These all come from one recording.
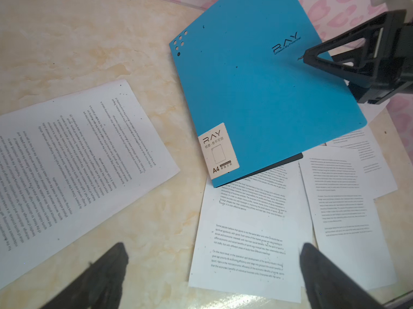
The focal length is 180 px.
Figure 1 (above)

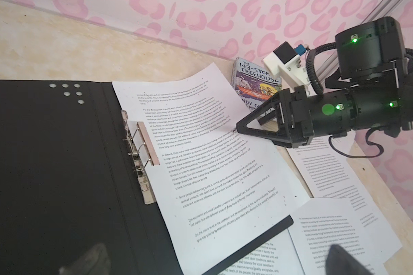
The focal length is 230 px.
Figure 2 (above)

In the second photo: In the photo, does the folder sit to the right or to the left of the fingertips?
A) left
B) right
A) left
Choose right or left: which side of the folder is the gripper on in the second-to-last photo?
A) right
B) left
B) left
